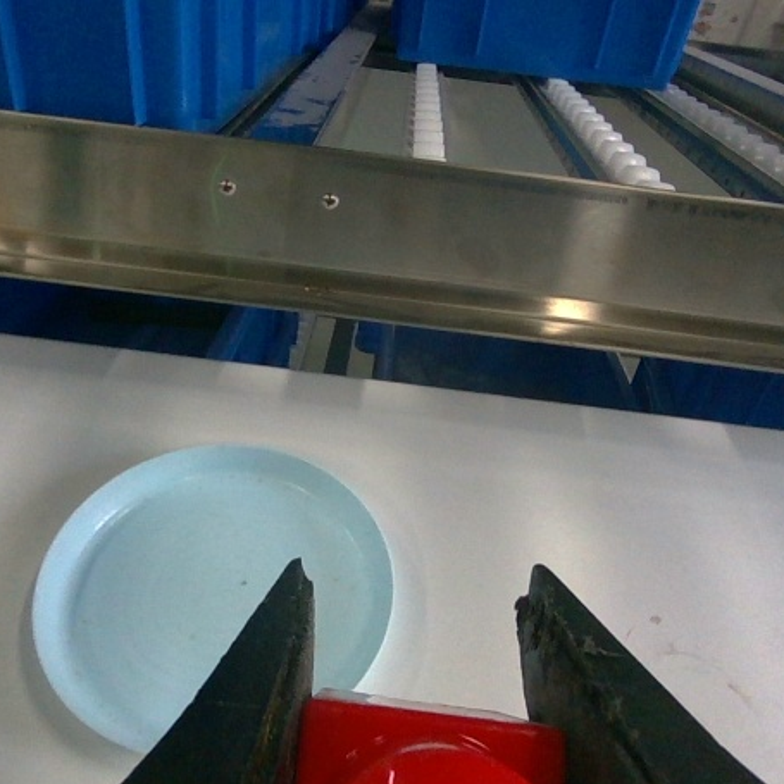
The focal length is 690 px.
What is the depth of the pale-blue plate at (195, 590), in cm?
34.8
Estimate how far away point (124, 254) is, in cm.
41.6
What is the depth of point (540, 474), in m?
0.454
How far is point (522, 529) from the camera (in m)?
0.422
